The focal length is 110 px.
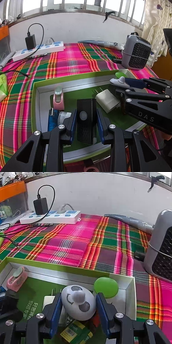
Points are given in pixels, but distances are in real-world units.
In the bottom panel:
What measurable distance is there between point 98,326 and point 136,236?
27.5cm

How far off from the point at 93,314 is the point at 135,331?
0.169ft

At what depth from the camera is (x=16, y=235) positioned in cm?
30.4

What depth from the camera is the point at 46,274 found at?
0.571ft

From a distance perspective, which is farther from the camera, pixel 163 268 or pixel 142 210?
pixel 142 210

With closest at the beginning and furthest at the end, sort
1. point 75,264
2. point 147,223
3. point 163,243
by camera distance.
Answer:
point 163,243 → point 75,264 → point 147,223

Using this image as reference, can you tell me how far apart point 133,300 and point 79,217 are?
12.81 inches

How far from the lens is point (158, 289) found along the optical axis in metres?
0.157

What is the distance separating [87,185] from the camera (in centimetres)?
42.4

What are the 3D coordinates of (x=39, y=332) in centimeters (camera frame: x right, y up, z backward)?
(-3.1, -5.0, -5.3)

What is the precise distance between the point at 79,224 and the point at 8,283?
273mm

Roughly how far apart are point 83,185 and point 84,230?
0.305m

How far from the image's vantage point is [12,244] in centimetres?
26.2

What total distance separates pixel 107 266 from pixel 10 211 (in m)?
0.570

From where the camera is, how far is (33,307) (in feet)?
0.434

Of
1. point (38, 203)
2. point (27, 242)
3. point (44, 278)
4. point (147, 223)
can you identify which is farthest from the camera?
point (38, 203)

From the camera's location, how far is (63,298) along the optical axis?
102 mm

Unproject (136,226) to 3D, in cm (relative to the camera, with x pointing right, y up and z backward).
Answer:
(17.3, 11.1, -32.1)

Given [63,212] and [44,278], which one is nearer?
[44,278]

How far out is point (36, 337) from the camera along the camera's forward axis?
4.7cm

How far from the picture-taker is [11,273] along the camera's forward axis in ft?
0.592

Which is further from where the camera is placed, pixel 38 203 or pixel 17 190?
pixel 17 190

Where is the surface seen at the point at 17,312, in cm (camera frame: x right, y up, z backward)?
(-8.1, -6.2, -9.2)
